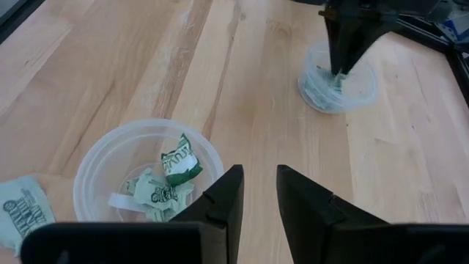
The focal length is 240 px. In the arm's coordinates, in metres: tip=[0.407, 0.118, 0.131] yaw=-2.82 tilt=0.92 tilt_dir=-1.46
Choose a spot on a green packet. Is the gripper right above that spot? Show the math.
Green packet: at (181, 163)
Going straight down, the gripper lands at: (206, 224)
Gap right in the image: about -0.032 m
Gap up in the image: about 0.042 m
Image right, in the arm's axes = (cos(yaw), sin(yaw)) = (cos(-2.82), sin(-2.82)) = (-0.949, -0.316)
Image up, in the arm's axes = (-sin(yaw), cos(yaw)) = (0.316, -0.949)
Move = gap right * image right + gap up * image up = -0.032 * (-0.949, -0.316) + 0.042 * (0.316, -0.949) = (0.044, -0.030) m
Target = tip + move = (0.407, 0.118) + (0.044, -0.030) = (0.451, 0.088) m
Distance to move = sqrt(0.044^2 + (-0.030)^2) = 0.053 m
Lined up (within 0.02 m)? 0.053 >= 0.02, so no
